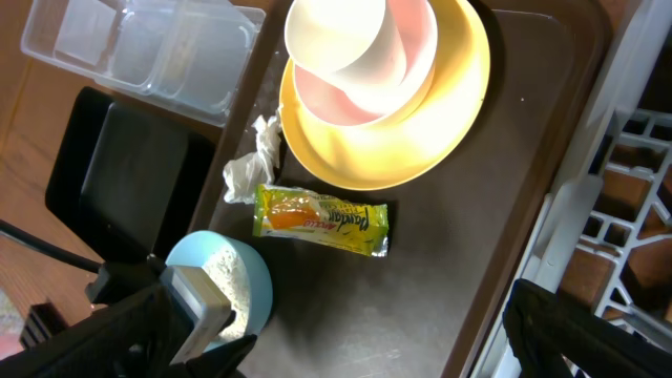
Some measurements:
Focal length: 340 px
### Depth to the white tissue located at (252, 158), please.
It's 33.1cm away.

### The white bowl located at (400, 68) is on the left or the right of the end effector?
right

### Would the white bowl located at (400, 68) remain out ahead of the end effector after it moves 9cm forward? Yes or no?
Yes.

### Along the gripper frame's vertical axis, how far is the white bowl located at (400, 68) from where the gripper points?
Should be 4.7cm up.

### Left/right offset of the white tissue located at (252, 158) with respect to the end effector?
Looks like 8.0cm to the left.

